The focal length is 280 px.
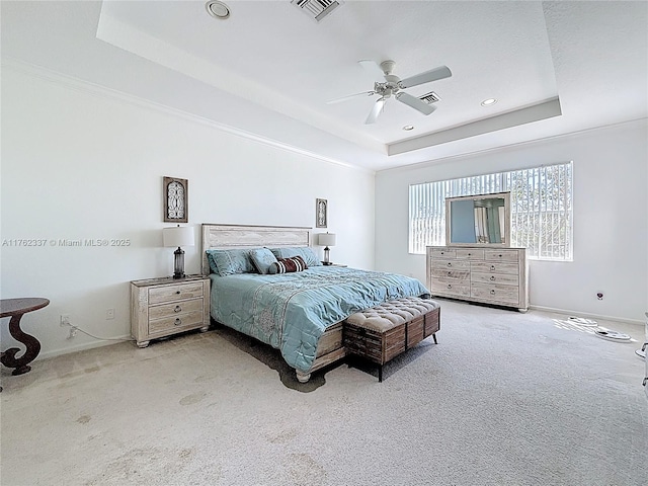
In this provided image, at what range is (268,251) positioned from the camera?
423 centimetres

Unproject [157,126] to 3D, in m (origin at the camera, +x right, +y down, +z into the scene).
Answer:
(-2.06, -1.45, 3.52)

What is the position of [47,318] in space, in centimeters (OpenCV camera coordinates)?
(-275, 75, 283)

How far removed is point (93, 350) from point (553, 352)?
4.80m

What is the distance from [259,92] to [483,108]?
302 centimetres

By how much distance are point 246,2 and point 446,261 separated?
4.79m

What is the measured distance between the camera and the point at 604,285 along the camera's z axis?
409 centimetres

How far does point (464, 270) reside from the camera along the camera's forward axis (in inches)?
200

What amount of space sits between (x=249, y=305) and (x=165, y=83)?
2446 millimetres

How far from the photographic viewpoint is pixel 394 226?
6.61m

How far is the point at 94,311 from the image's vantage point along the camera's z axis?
3.10 metres

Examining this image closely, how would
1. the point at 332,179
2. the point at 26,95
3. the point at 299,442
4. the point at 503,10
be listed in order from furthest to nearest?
1. the point at 332,179
2. the point at 26,95
3. the point at 503,10
4. the point at 299,442

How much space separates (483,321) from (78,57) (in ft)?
17.9

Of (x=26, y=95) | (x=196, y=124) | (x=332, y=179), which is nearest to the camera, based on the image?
(x=26, y=95)

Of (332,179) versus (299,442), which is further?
(332,179)

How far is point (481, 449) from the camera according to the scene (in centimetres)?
163

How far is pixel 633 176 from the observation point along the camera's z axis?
3.89 m

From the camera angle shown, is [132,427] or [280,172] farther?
[280,172]

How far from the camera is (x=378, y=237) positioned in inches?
273

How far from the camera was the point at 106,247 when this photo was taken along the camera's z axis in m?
3.19

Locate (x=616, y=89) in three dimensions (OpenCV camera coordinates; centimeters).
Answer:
(307, -161, 300)

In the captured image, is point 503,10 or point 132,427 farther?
point 503,10

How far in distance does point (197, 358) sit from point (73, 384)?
3.07 ft
